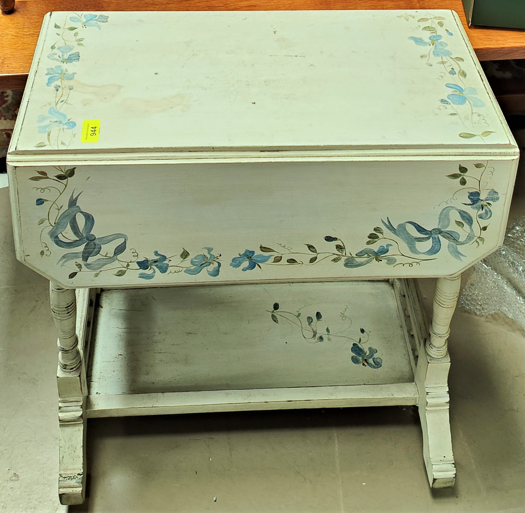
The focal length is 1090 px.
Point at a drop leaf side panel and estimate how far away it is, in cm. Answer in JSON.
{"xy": [260, 221], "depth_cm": 135.0}
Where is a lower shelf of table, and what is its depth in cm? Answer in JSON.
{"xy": [250, 349], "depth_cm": 169.0}
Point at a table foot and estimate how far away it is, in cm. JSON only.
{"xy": [71, 437], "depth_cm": 155.1}
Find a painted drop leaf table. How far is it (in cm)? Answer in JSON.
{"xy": [254, 212], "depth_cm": 134.2}
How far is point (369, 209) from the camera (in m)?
1.35
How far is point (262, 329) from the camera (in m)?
1.72
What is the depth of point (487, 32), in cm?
171.8
